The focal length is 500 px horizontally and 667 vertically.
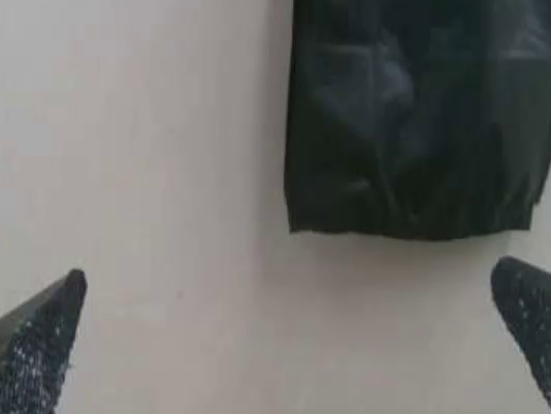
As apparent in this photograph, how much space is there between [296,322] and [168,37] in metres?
0.268

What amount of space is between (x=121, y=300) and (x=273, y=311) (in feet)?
0.535

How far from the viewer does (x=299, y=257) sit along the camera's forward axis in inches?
21.27

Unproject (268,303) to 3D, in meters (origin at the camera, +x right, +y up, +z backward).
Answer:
(-0.008, -0.079, -0.547)

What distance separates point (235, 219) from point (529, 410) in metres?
0.422

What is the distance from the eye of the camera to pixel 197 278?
20.37 inches

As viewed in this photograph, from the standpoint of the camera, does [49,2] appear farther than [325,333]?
No

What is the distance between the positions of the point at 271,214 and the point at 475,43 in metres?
0.218

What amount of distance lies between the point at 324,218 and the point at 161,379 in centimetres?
23.0

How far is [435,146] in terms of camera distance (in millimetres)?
448

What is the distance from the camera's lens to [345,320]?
572 millimetres

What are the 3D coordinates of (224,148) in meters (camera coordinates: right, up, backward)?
(-0.049, 0.041, -0.479)

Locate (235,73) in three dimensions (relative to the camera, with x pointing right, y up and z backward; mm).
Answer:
(-36, 90, -458)

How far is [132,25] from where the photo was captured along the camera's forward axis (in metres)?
0.428

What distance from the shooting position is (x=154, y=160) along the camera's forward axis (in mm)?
468

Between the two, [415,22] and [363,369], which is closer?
[415,22]

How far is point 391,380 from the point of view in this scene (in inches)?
23.59

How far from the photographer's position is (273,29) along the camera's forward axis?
45.8 centimetres

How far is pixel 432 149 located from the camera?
17.68 inches

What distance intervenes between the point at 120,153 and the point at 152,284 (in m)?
0.109
